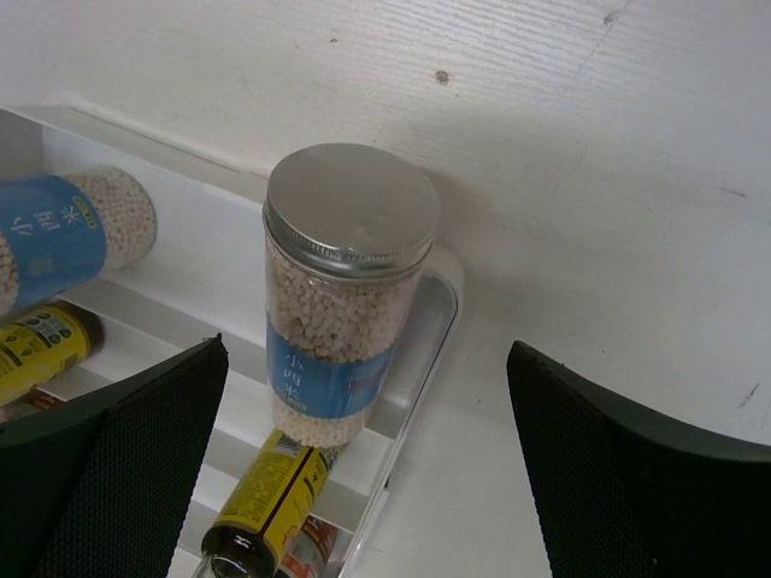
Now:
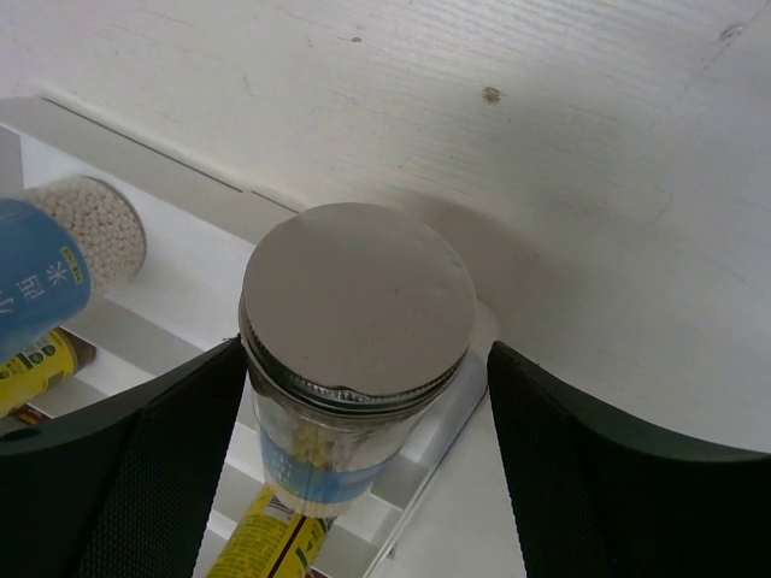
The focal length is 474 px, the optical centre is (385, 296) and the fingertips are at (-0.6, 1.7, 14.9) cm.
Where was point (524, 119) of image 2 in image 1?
[468, 94]
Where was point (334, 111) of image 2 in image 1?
[318, 99]
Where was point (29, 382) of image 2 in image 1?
[48, 360]
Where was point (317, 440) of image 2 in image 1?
[325, 321]
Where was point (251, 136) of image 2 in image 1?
[248, 125]
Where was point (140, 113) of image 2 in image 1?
[152, 111]
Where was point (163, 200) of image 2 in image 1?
[173, 172]
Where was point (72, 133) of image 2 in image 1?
[94, 127]
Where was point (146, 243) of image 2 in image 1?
[157, 224]
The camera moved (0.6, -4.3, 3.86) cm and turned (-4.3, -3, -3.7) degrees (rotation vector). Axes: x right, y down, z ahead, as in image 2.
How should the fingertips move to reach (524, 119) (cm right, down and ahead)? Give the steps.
Match in image 1: (468, 94)
Lens distortion: small
Without the rotation = (468, 94) rotated by (4.3, 3, 3.7) degrees = (512, 55)
Disparity in y = 55 − 119 = -64 px
Pixels from centre = 55 − 296 = -241 px
Depth = (focal length × move down − pixels from centre × move ahead) ÷ disparity = (474 × (-4.3) − (-241) × 3.86) ÷ (-64) = (-2038.2 − (-930.26)) ÷ (-64) = -1107.94 ÷ (-64) = 17.3 cm
Right of the camera = (x − centre x) × depth ÷ focal length = (524 − 385) × 17.3 ÷ 474 = 5.1 cm
Down from the camera = (y − centre y) × depth ÷ focal length = (119 − 296) × 17.3 ÷ 474 = -6.5 cm
Offset = (right, down, depth) − fingertips = (5.1, -6.5, 17.3) − (-0.6, 1.7, 14.9) = (5.7, -8.2, 2.4) cm
Would the fingertips close on that exact spot? no
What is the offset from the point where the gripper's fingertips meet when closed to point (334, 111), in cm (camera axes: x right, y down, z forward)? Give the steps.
Match in image 1: (318, 99)
Lens distortion: small
Without the rotation = (318, 99) rotated by (4.3, 3, 3.7) degrees = (356, 54)
Disparity in y = 54 − 111 = -57 px
Pixels from centre = 54 − 296 = -242 px
Depth = (focal length × move down − pixels from centre × move ahead) ÷ disparity = (474 × (-4.3) − (-242) × 3.86) ÷ (-57) = (-2038.2 − (-934.12)) ÷ (-57) = -1104.08 ÷ (-57) = 19.4 cm
Right of the camera = (x − centre x) × depth ÷ focal length = (334 − 385) × 19.4 ÷ 474 = -2.1 cm
Down from the camera = (y − centre y) × depth ÷ focal length = (111 − 296) × 19.4 ÷ 474 = -7.6 cm
Offset = (right, down, depth) − fingertips = (-2.1, -7.6, 19.4) − (-0.6, 1.7, 14.9) = (-1.5, -9.3, 4.5) cm
Would the fingertips close on that exact spot? no
